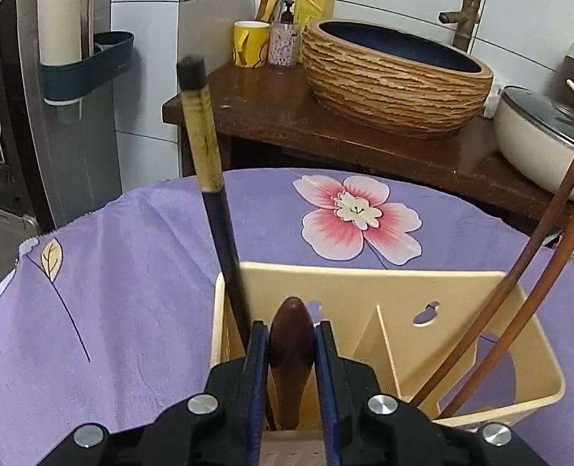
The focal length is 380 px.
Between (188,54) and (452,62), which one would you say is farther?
(452,62)

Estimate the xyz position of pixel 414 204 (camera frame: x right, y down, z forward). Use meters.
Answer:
(0.166, -0.038, 0.470)

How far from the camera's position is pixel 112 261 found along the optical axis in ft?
1.078

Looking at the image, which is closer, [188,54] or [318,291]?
[318,291]

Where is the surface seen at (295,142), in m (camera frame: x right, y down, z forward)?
(0.014, -0.150, 0.611)

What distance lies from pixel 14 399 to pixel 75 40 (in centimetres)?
47.6

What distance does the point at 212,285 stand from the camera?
0.329 meters

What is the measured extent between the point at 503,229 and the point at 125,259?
0.458 m

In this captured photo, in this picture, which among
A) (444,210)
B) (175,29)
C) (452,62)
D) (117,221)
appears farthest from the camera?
(452,62)

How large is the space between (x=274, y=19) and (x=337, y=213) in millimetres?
688

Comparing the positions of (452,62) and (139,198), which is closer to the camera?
(139,198)

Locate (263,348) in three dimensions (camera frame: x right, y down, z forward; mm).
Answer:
(-7, 34, 108)

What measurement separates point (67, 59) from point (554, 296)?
2.393 ft

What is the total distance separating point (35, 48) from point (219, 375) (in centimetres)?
61.1

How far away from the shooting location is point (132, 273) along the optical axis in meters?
0.323

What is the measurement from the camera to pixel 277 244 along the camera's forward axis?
0.377 meters

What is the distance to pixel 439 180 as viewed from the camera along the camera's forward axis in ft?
1.897

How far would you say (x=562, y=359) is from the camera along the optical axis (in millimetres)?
296

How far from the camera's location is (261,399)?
8.8 cm

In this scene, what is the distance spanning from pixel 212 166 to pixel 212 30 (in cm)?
75.0

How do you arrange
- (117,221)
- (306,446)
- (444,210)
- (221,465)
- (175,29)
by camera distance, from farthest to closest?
(175,29) > (444,210) > (117,221) > (306,446) > (221,465)

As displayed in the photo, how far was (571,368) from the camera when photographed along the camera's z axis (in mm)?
285

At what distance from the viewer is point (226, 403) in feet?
0.270
